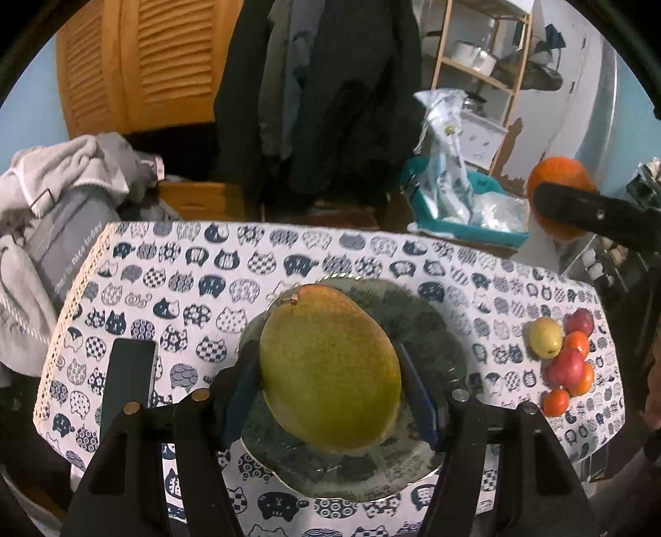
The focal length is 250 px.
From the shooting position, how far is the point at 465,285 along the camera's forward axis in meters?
0.360

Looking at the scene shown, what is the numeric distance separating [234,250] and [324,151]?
286 mm

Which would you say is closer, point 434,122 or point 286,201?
point 434,122

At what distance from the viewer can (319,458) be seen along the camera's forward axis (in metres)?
0.213

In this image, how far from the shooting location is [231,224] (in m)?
0.366

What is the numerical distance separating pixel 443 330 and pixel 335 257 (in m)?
0.178

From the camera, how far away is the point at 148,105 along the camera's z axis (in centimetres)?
44.4

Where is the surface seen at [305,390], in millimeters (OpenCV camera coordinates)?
(-8, 39, 82)

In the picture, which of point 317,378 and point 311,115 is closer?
point 317,378

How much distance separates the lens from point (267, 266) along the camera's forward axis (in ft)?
1.143

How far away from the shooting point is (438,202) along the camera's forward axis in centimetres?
56.7

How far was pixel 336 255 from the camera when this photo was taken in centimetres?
36.3

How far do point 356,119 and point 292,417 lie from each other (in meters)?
0.579

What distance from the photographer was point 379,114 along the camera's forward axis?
48.1cm

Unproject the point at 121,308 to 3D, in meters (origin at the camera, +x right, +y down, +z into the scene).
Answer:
(-0.295, 0.042, 0.270)

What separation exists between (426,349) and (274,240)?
25.4 cm

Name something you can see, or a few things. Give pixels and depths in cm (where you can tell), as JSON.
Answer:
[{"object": "orange", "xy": [559, 169]}, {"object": "large green-yellow mango", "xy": [330, 367], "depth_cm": 8.3}, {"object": "dark glass plate", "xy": [429, 326]}]
